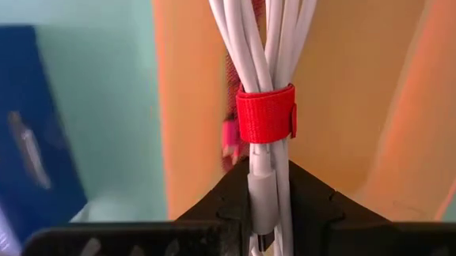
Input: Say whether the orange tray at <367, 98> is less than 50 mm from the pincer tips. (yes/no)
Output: no
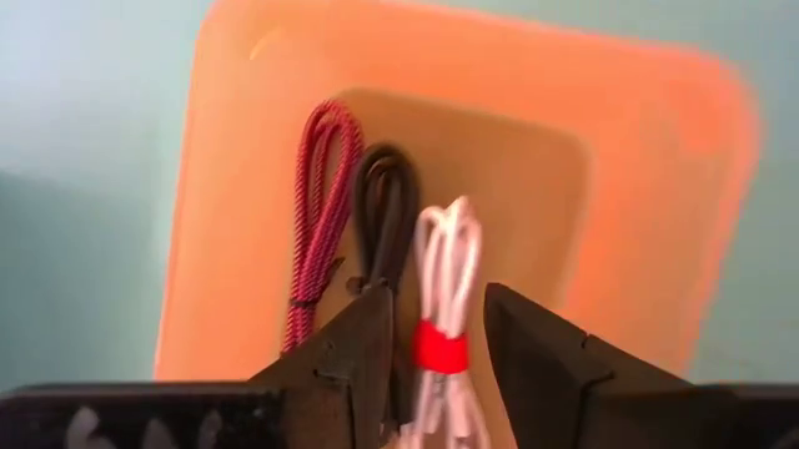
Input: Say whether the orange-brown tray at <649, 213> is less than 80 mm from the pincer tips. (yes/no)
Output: no
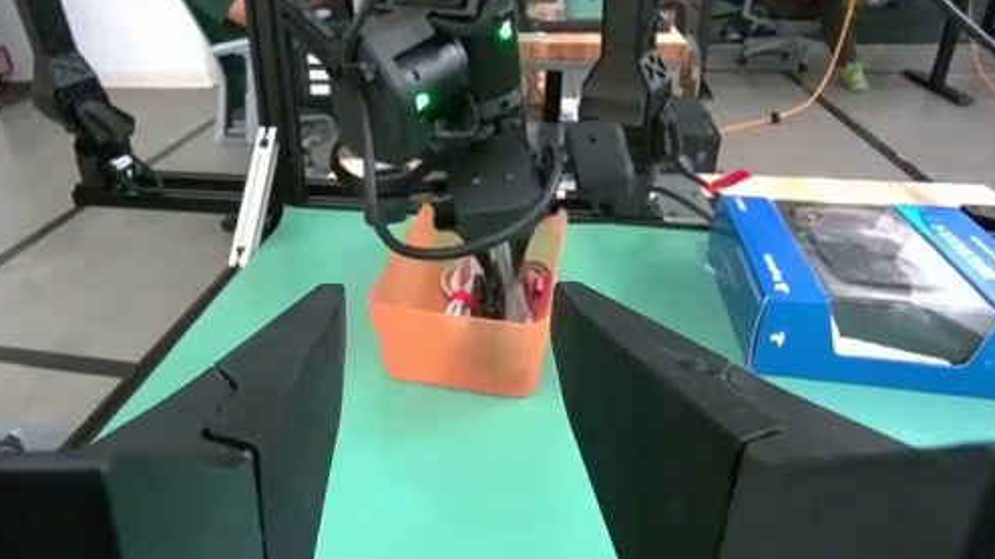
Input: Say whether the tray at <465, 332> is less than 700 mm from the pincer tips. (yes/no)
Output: yes
